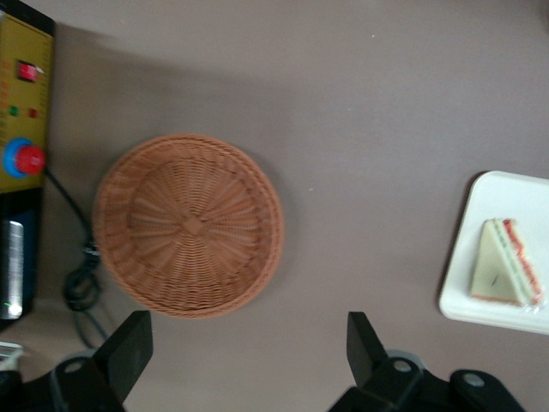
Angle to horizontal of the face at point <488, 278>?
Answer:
13°
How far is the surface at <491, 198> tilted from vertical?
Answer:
89°
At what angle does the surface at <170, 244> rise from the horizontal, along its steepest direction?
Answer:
3°
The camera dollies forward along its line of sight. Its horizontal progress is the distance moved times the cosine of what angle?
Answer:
80°
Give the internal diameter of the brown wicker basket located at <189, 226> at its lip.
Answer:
27 cm
